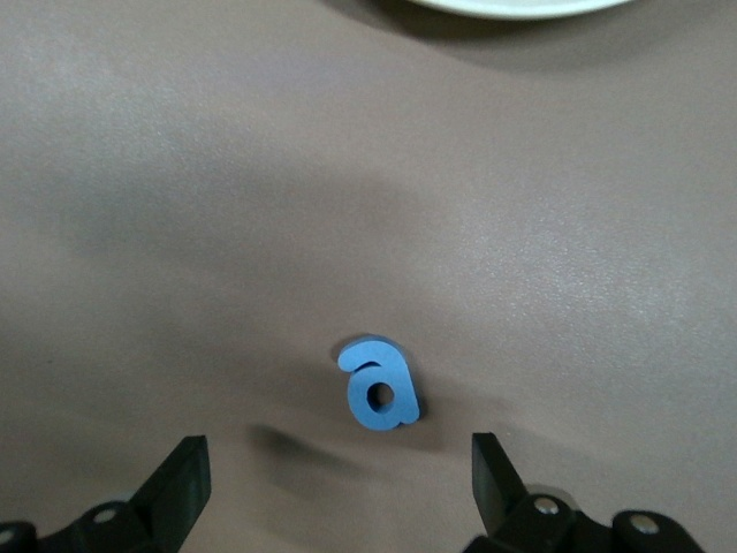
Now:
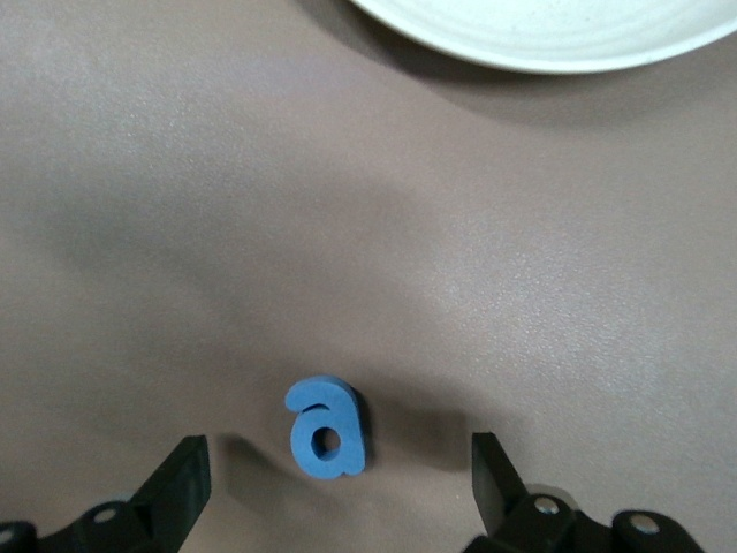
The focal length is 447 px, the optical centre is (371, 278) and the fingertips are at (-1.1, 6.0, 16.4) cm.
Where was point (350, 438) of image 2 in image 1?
[403, 390]
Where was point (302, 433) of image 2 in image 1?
[357, 391]
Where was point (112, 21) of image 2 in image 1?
[128, 27]
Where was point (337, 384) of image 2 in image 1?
[385, 342]
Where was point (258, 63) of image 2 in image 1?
[271, 48]
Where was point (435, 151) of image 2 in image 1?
[450, 109]
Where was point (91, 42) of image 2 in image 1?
[112, 49]
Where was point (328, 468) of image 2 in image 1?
[385, 419]
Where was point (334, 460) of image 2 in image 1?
[389, 412]
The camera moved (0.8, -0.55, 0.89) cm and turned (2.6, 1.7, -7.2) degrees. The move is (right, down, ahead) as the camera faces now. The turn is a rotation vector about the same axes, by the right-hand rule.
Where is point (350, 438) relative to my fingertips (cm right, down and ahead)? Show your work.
Match in image 1: (403, 390)
Lens distortion: small
Corrected for the turn = (403, 390) rotated by (-2.6, -1.7, 7.2) degrees = (374, 414)
Disparity in x = 374 - 350 = 24 px
Pixels from centre = 374 - 371 = 3 px
Depth = (focal length * move right - pixels from centre * move ahead) / disparity = (447 * 0.8 - 3 * 0.89) / 24 = (357.6 - 2.67) / 24 = 354.93 / 24 = 14.8 cm
Right of the camera = (x - centre x) * depth / focal length = (350 - 371) * 14.8 / 447 = -0.7 cm
Down from the camera = (y - centre y) * depth / focal length = (438 - 278) * 14.8 / 447 = 5.3 cm
From the fingertips = (right, down, depth) - fingertips = (-0.7, 5.3, 14.8) - (-1.1, 6.0, 16.4) = (0.4, -0.7, -1.6) cm
Between the fingers? yes
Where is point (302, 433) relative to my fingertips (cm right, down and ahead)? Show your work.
Match in image 1: (357, 391)
Lens distortion: small
Corrected for the turn = (357, 391) rotated by (-2.6, -1.7, 7.2) degrees = (328, 409)
Disparity in x = 328 - 302 = 26 px
Pixels from centre = 328 - 371 = -43 px
Depth = (focal length * move right - pixels from centre * move ahead) / disparity = (447 * 0.8 - (-43) * 0.89) / 26 = (357.6 - (-38.27)) / 26 = 395.87 / 26 = 15.2 cm
Right of the camera = (x - centre x) * depth / focal length = (302 - 371) * 15.2 / 447 = -2.3 cm
Down from the camera = (y - centre y) * depth / focal length = (433 - 278) * 15.2 / 447 = 5.3 cm
From the fingertips = (right, down, depth) - fingertips = (-2.3, 5.3, 15.2) - (-1.1, 6.0, 16.4) = (-1.2, -0.7, -1.2) cm
Between the fingers? yes
